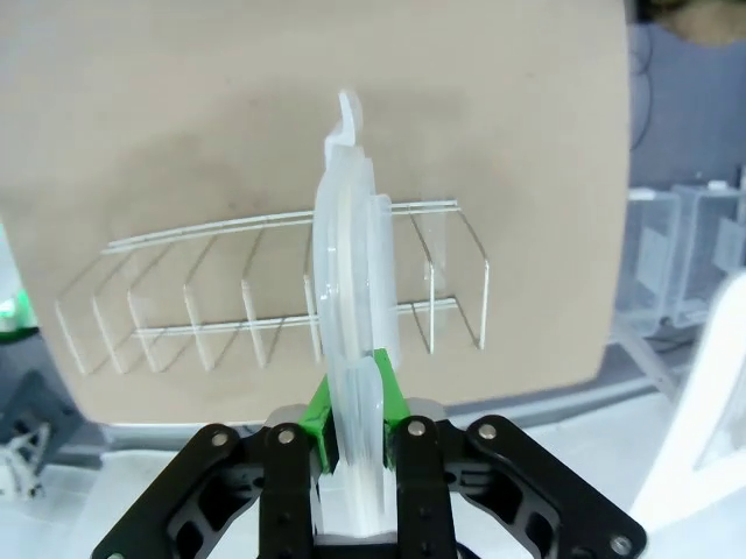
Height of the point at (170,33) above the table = 0 centimetres
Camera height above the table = 32 centimetres
